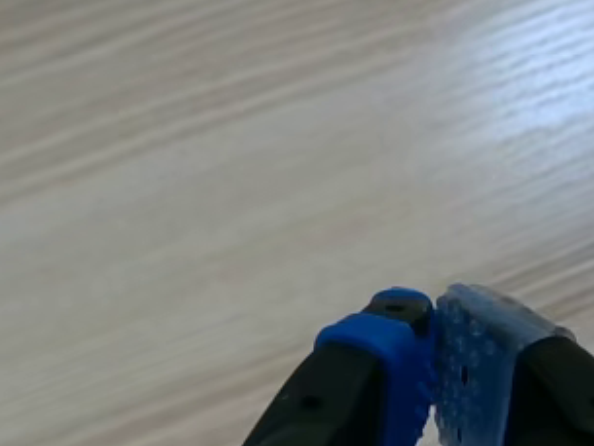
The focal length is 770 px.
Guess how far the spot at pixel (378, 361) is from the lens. About 9.9 cm.
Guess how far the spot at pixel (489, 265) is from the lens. About 19.5 cm.
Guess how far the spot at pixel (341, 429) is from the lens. About 8.3 cm.
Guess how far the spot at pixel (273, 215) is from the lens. About 21.0 cm.
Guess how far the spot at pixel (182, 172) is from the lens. About 21.9 cm.
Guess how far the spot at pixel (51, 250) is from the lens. About 21.8 cm.
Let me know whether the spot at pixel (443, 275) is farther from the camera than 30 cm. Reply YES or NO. NO.
